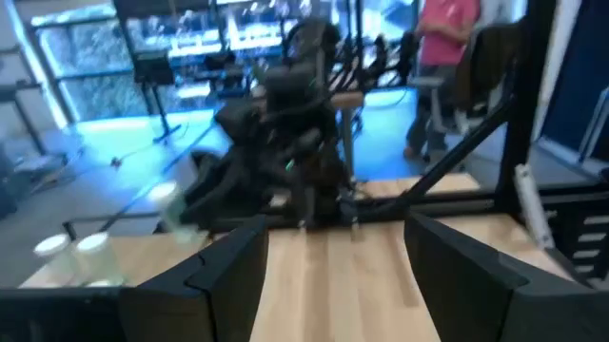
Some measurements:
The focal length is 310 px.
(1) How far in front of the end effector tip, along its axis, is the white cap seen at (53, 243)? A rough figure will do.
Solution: The fingertips would draw even with the white cap seen at (53, 243) after a forward move of 0.18 m.
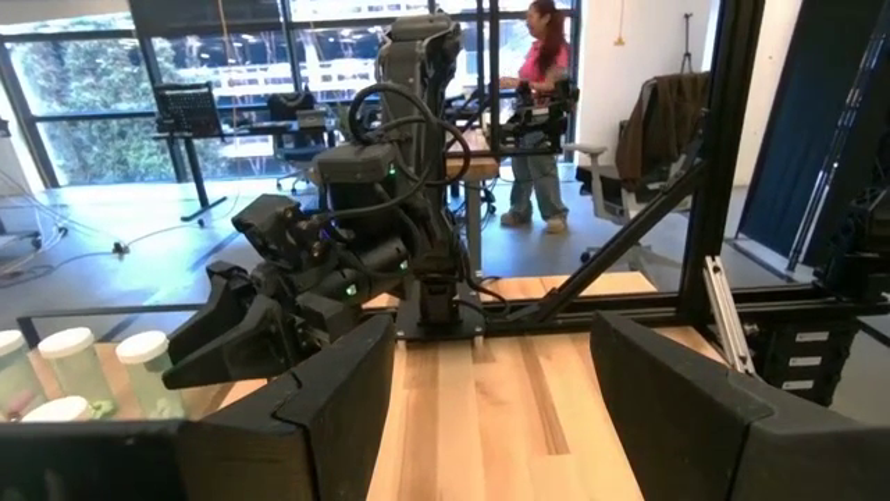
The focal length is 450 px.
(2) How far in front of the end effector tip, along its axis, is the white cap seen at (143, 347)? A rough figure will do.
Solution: The fingertips would draw even with the white cap seen at (143, 347) after a forward move of 0.16 m.
